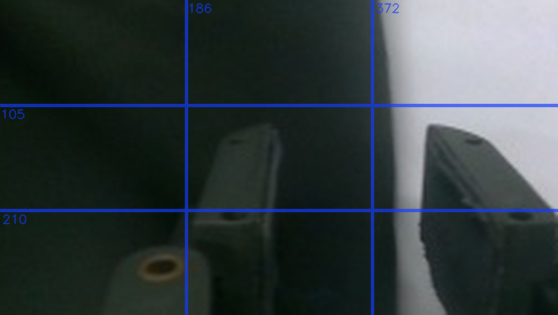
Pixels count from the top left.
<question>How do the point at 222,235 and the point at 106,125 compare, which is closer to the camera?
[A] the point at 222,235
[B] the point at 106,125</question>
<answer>[A] the point at 222,235</answer>
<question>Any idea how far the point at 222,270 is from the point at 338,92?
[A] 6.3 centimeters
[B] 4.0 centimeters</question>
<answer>[A] 6.3 centimeters</answer>
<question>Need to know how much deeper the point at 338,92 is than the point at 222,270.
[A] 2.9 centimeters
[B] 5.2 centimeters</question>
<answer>[B] 5.2 centimeters</answer>
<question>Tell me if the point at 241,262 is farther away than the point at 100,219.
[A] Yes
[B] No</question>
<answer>[B] No</answer>
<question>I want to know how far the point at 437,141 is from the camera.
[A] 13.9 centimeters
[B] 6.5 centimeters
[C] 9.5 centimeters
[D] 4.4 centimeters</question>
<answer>[C] 9.5 centimeters</answer>
